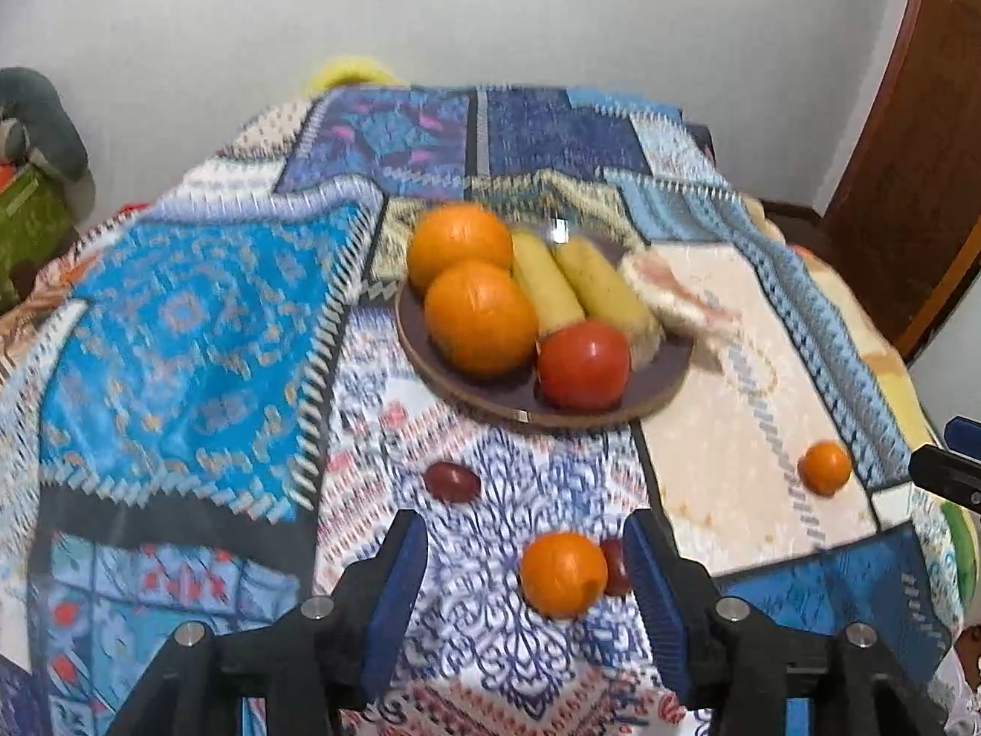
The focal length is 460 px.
1. Which side of the frame, left or right, is free of the pale fruit slice at (664,285)?
left
2. Would a student be correct in claiming the camera is closer to the pale fruit slice at (664,285) than to the small orange at (562,573)?
no
3. If this photo were converted to a disparity image with closer points shown lighter, which would be darker, the pale fruit slice at (664,285) or the small orange at (562,573)?
the pale fruit slice
4. If the image were mirrored left to right before planning, on which side, right or left, would the pale fruit slice at (664,285) appear?
left
